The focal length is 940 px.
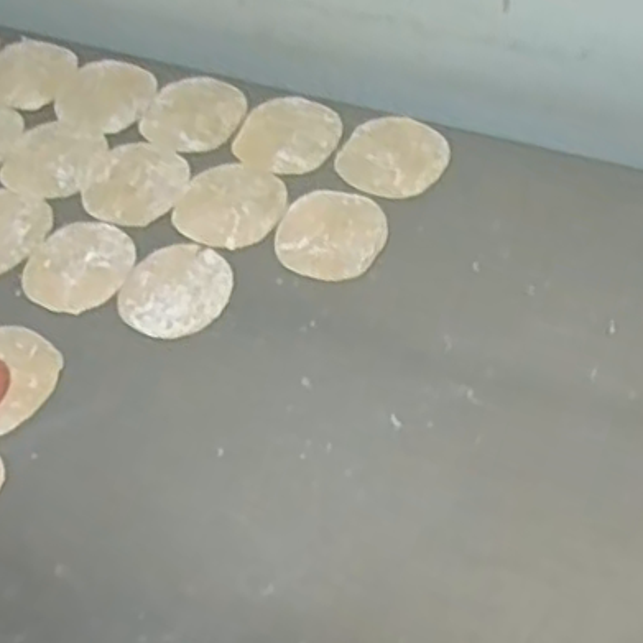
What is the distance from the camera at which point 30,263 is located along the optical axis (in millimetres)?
677

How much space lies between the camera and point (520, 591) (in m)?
0.506

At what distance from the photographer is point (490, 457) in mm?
554

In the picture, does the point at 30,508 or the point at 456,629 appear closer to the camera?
the point at 456,629

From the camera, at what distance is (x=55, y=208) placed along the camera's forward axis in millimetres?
703

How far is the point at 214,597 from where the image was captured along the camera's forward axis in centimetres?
52.2

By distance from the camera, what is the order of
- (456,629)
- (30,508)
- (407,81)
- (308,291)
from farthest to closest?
(407,81) > (308,291) > (30,508) > (456,629)

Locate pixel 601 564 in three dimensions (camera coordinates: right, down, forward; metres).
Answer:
(0.154, 0.134, 0.511)

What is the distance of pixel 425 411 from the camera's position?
0.578 meters

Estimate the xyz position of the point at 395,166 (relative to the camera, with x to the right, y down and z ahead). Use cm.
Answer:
(5.5, -11.4, 70.0)

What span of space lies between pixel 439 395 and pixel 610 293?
138 millimetres

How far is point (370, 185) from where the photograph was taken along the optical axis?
0.692 m

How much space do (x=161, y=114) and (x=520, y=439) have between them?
1.266ft

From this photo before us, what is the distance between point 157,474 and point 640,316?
322 millimetres

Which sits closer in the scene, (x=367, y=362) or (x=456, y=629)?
(x=456, y=629)

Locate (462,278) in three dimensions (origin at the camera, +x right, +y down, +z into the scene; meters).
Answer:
(0.095, -0.029, 0.636)

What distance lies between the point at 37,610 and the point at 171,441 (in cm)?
12.4

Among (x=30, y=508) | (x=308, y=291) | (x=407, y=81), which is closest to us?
(x=30, y=508)

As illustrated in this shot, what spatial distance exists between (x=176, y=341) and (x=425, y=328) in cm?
16.4

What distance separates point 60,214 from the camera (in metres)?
0.700

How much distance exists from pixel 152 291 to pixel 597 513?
327mm

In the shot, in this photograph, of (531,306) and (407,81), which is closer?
(531,306)

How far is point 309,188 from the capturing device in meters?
0.694
